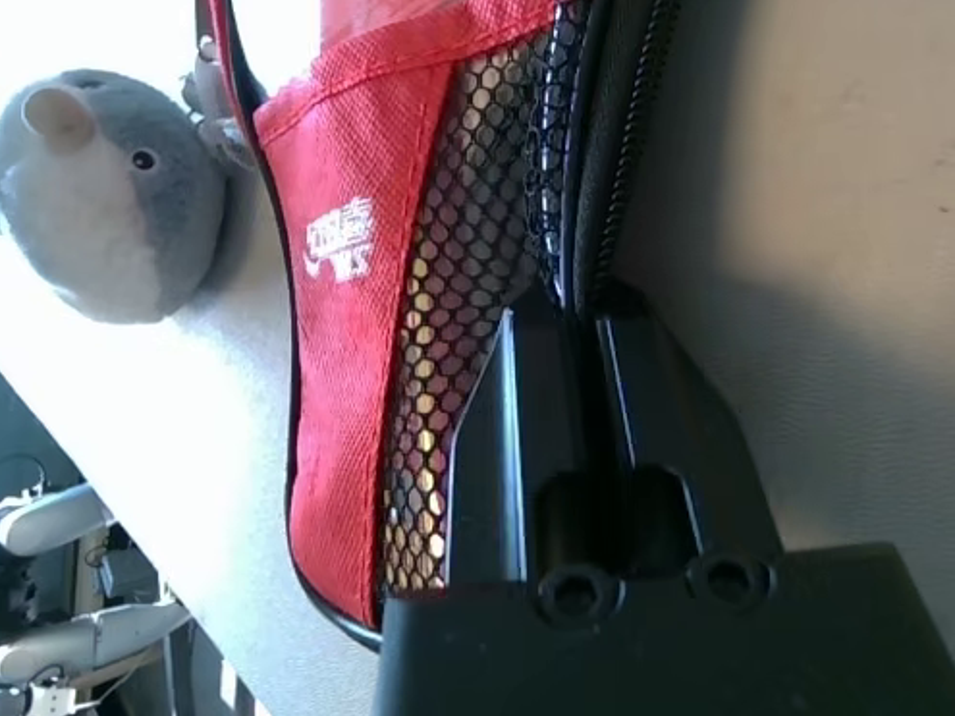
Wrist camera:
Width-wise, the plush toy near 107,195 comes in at 9 cm.
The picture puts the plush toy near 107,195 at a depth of 25 cm.
